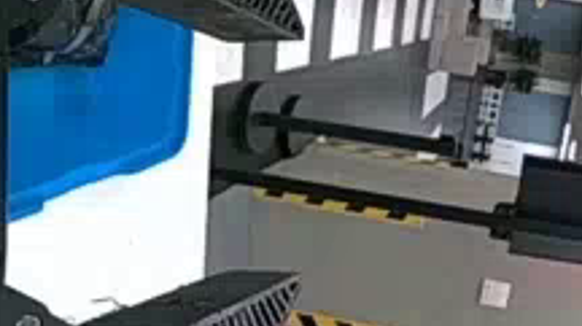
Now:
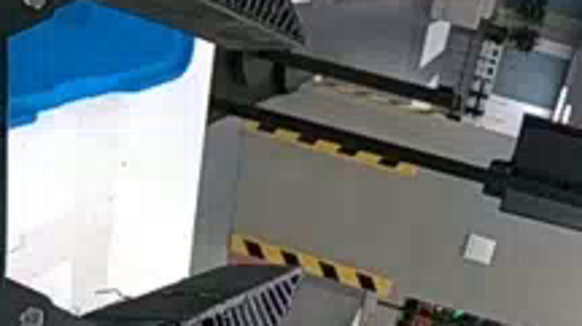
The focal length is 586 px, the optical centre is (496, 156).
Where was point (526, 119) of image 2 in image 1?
[526, 161]
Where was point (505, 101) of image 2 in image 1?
[510, 143]
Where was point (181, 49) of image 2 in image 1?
[176, 129]
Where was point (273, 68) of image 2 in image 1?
[276, 134]
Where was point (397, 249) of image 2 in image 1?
[412, 301]
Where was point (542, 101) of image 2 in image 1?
[547, 139]
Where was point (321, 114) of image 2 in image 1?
[326, 174]
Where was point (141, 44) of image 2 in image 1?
[138, 128]
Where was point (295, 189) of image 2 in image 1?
[306, 251]
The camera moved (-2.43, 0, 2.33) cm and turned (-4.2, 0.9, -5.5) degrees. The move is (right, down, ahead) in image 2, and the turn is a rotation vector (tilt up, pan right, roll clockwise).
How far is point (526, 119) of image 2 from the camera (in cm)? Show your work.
In image 1: (526, 161)
Lens distortion: small
Without the rotation = (526, 161) rotated by (4.2, -0.9, 5.5) degrees = (518, 120)
Shift in x = 518 - 526 = -8 px, too small to triangulate
Depth by eye ~ 187.0 cm
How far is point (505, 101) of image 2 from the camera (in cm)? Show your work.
In image 1: (510, 143)
Lens distortion: small
Without the rotation = (510, 143) rotated by (4.2, -0.9, 5.5) degrees = (504, 101)
Shift in x = 504 - 505 = -1 px, too small to triangulate
Depth by eye ~ 1179.4 cm
